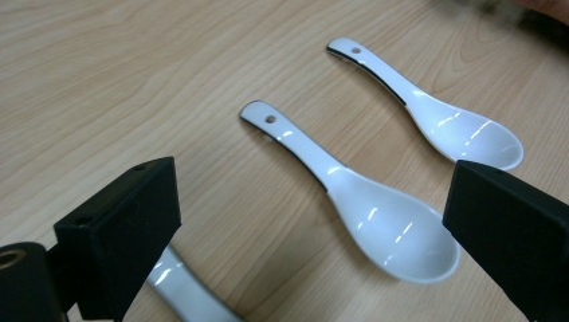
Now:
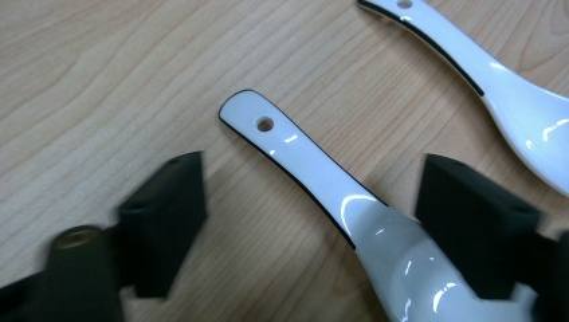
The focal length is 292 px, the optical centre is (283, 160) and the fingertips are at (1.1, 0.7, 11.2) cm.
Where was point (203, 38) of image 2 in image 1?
[227, 69]
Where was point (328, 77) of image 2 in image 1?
[309, 94]
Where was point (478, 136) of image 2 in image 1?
[406, 131]
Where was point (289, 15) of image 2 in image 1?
[282, 56]
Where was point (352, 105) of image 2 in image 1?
[324, 111]
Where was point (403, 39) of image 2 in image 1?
[356, 72]
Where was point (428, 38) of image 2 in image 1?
[371, 71]
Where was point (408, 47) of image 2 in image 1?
[360, 77]
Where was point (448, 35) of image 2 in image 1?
[384, 70]
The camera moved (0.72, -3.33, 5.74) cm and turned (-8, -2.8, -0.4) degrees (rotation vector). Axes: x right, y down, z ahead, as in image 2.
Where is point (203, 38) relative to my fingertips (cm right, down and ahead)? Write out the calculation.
Match in image 1: (227, 69)
Lens distortion: small
Corrected for the turn = (227, 69) rotated by (8, 2.8, 0.4) degrees = (240, 23)
Parallax in x = 240 - 203 = 37 px
Pixels from centre = 240 - 283 = -43 px
Depth = (focal length * move right - pixels from centre * move ahead) / parallax = (292 * 0.72 - (-43) * 5.74) / 37 = (210.24 - (-246.82)) / 37 = 457.06 / 37 = 12.4 cm
Right of the camera = (x - centre x) * depth / focal length = (203 - 283) * 12.4 / 292 = -3.4 cm
Down from the camera = (y - centre y) * depth / focal length = (38 - 160) * 12.4 / 292 = -5.2 cm
From the fingertips = (right, down, depth) - fingertips = (-3.4, -5.2, 12.4) - (1.1, 0.7, 11.2) = (-4.5, -5.9, 1.2) cm
Between the fingers? no
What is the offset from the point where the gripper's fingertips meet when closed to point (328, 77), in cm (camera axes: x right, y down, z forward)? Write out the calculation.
Match in image 1: (309, 94)
Lens distortion: small
Corrected for the turn = (309, 94) rotated by (8, 2.8, 0.4) degrees = (326, 49)
Parallax in y = 49 - 77 = -28 px
Pixels from centre = 49 - 160 = -111 px
Depth = (focal length * move down - pixels from centre * move ahead) / parallax = (292 * (-3.33) - (-111) * 5.74) / (-28) = (-972.36 - (-637.14)) / (-28) = -335.22 / (-28) = 12.0 cm
Right of the camera = (x - centre x) * depth / focal length = (328 - 283) * 12.0 / 292 = 1.8 cm
Down from the camera = (y - centre y) * depth / focal length = (77 - 160) * 12.0 / 292 = -3.4 cm
From the fingertips = (right, down, depth) - fingertips = (1.8, -3.4, 12.0) - (1.1, 0.7, 11.2) = (0.7, -4.1, 0.8) cm
Between the fingers? no
